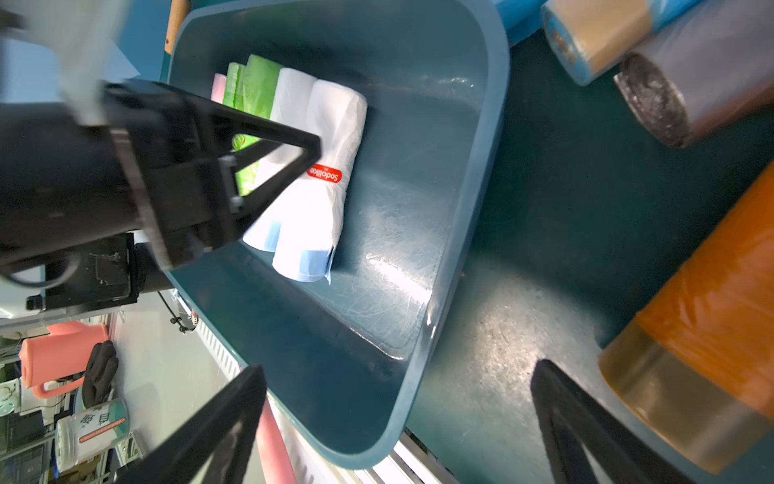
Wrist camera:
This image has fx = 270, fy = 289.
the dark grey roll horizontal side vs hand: Right
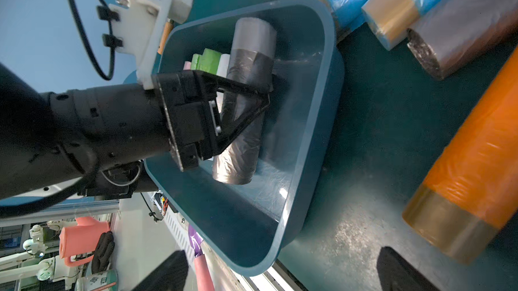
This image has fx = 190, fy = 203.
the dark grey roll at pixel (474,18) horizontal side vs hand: Right
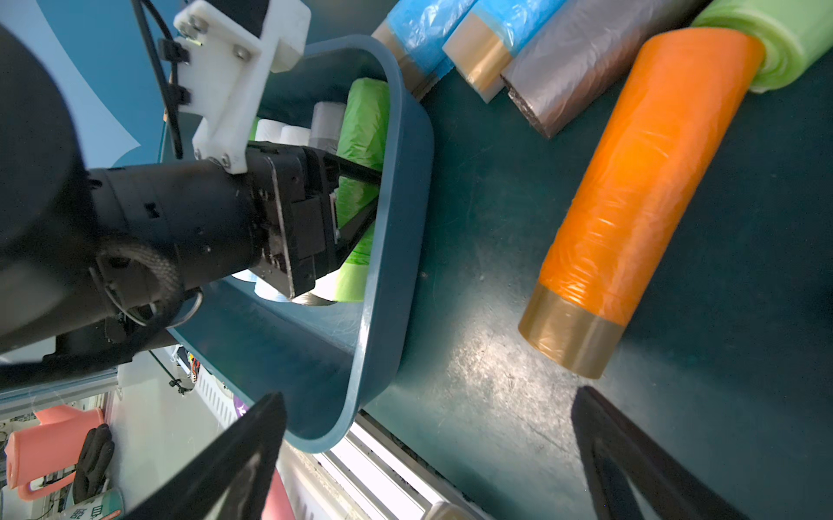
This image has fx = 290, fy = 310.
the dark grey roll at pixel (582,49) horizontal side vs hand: Right
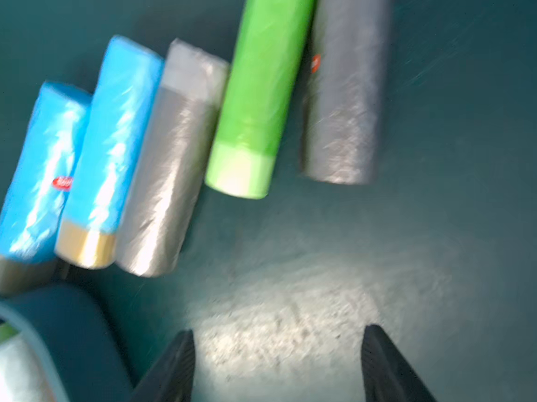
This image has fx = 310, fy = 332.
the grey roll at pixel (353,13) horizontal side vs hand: Right
